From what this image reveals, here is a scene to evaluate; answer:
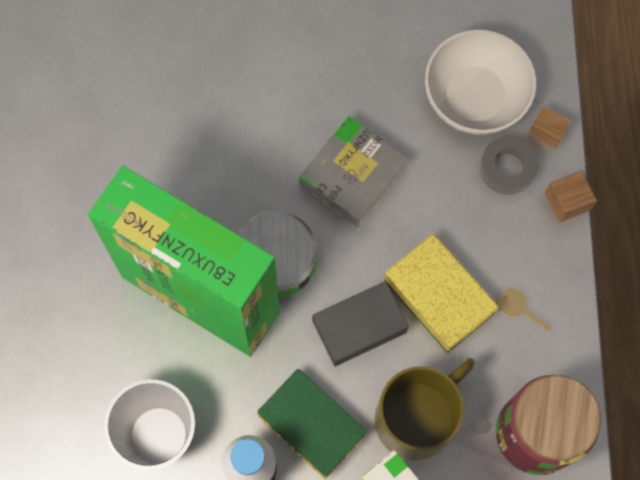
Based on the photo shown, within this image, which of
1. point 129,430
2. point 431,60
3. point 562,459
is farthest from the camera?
point 431,60

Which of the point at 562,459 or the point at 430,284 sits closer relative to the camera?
the point at 562,459

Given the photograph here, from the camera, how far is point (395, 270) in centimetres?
125.8

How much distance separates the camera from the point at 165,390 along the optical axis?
3.889ft

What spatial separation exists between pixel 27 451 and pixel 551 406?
510 millimetres

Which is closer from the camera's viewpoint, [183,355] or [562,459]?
[562,459]

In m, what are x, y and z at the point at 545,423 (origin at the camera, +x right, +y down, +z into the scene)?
(0.204, 0.166, 1.132)

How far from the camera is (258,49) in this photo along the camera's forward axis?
1.357m

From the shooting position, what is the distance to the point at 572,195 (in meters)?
1.277

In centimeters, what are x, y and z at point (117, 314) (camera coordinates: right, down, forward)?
(-20.6, 7.6, 127.2)

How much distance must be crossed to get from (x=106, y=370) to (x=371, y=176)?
33.3 cm

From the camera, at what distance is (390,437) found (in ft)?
3.825

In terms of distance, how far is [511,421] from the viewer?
115.2 centimetres

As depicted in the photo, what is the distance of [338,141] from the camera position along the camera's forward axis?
129.8 centimetres

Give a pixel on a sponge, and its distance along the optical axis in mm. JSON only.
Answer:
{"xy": [440, 292], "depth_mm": 1252}

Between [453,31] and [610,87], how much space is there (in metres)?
1.074

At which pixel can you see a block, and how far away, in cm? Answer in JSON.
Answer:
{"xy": [360, 323], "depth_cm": 124.1}

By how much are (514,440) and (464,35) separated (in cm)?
43.6

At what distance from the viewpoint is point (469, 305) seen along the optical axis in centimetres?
124.9
